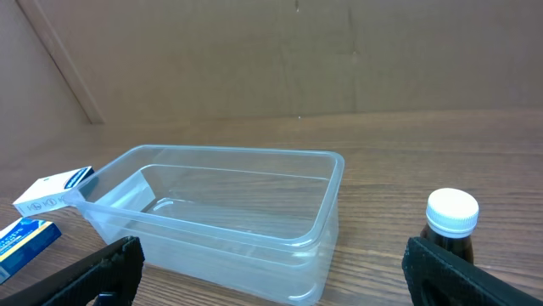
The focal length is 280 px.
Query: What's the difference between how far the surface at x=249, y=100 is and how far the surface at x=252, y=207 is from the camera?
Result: 11.6 inches.
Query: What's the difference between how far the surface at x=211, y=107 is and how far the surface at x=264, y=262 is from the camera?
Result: 19.9 inches.
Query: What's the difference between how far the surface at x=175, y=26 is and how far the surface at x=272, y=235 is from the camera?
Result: 11.9 inches.
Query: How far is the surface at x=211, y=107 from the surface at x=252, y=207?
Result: 16.4 inches.
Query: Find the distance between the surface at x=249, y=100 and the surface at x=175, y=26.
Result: 9.6 inches.
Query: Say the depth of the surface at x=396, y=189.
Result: 14.6 inches.
